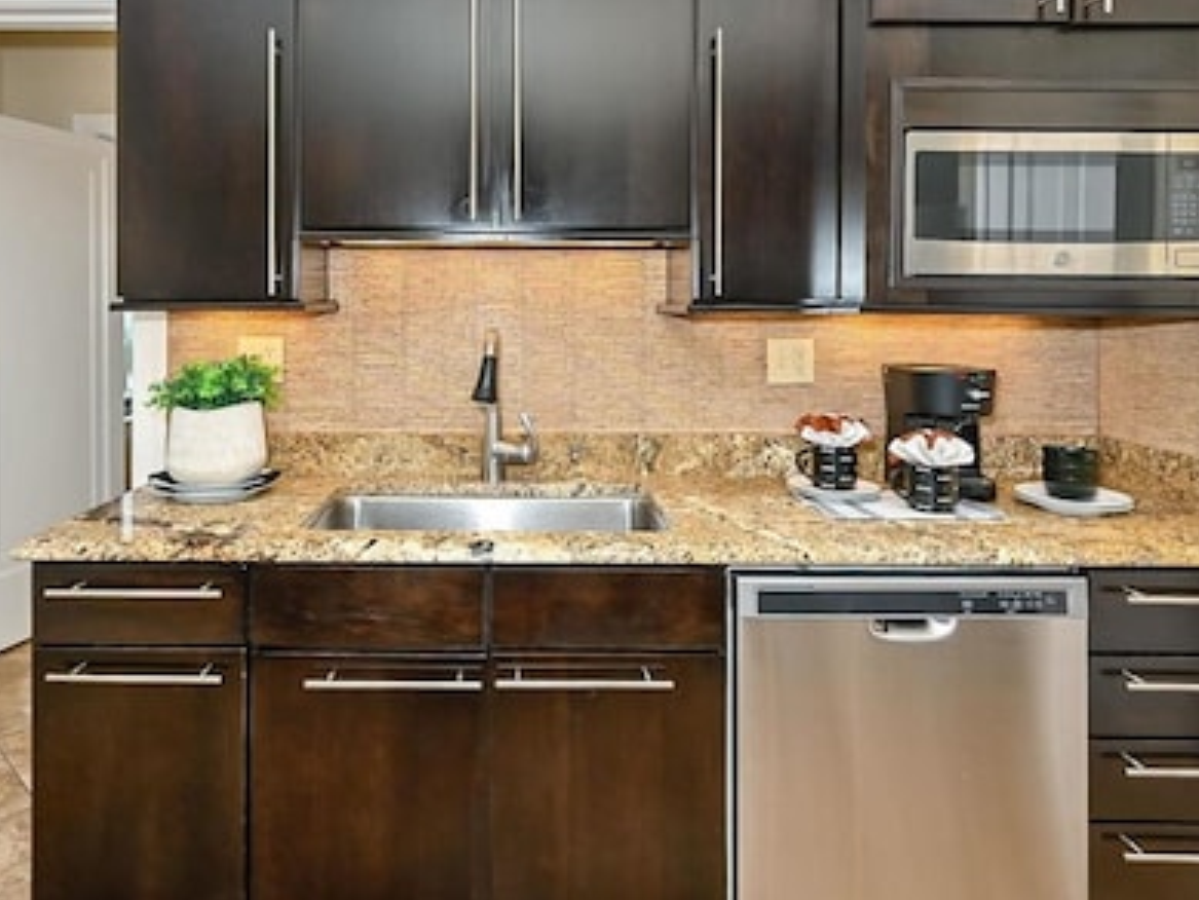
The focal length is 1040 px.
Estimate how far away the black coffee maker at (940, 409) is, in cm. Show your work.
Endpoints: (960, 365), (960, 498)
Actual size ≈ 29.4 cm
Size in the image = 498 − 365 = 133 px
Depth = focal length × actual size ÷ size in the image = 1040 × 29.4 ÷ 133 = 229.9 cm
